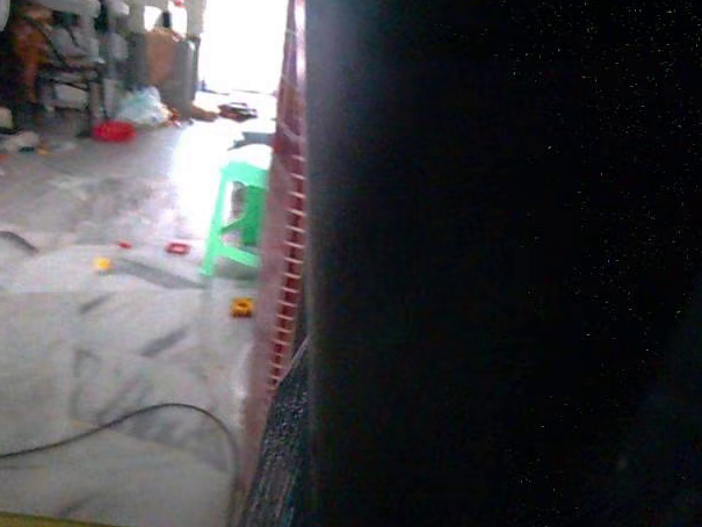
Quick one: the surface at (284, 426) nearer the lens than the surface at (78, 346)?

yes

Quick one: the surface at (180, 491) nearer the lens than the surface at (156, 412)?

yes

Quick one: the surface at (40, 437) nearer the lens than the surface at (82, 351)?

yes

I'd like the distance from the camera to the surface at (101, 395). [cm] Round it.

106

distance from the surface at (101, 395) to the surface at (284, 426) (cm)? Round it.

116

